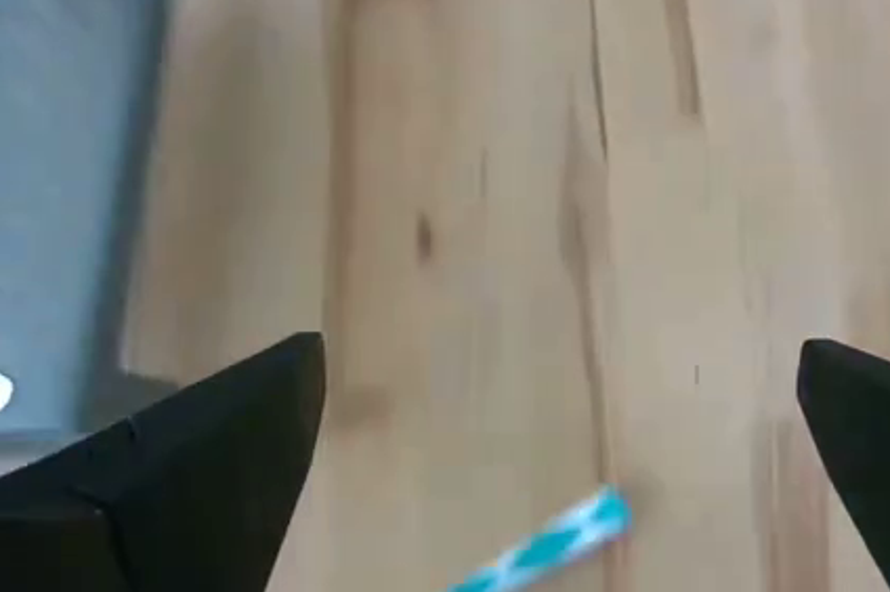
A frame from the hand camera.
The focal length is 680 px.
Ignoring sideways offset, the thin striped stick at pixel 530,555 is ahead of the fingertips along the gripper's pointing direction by 101 mm.
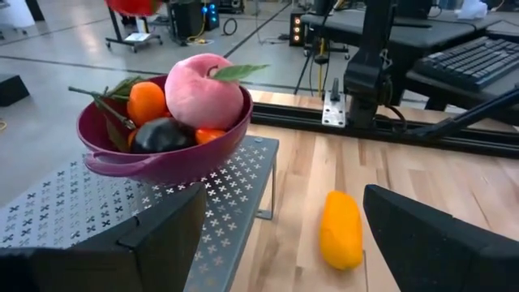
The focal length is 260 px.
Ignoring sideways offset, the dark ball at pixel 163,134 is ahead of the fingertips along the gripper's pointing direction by 112 mm.
